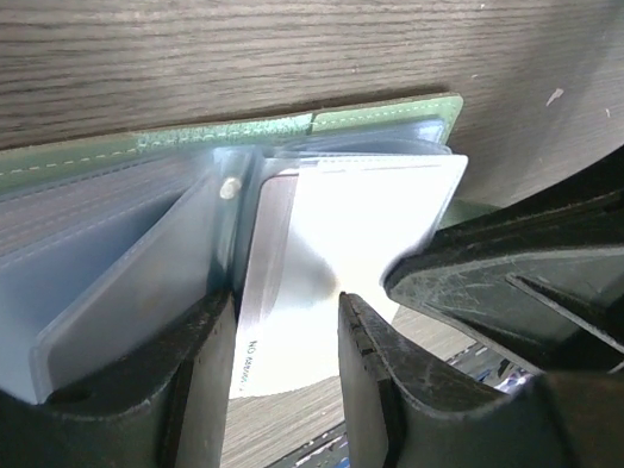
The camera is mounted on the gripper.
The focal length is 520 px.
What is the depth separation between the surface at (x=317, y=187) and the surface at (x=574, y=291), the farther of the two?
3.7 centimetres

Is the surface at (x=524, y=125) or the surface at (x=323, y=157) the nearer one?
The surface at (x=323, y=157)

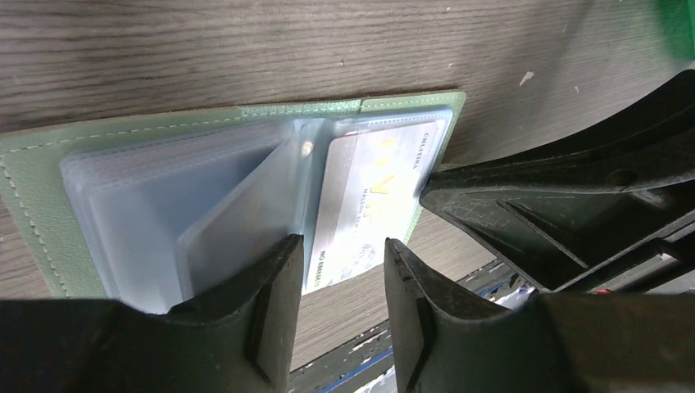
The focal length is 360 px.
What is the depth separation between the surface at (x=119, y=92) and the surface at (x=134, y=245), the farther of the two?
2.4 centimetres

Is the surface at (x=11, y=177) or the surface at (x=447, y=371) the nearer one?
The surface at (x=447, y=371)

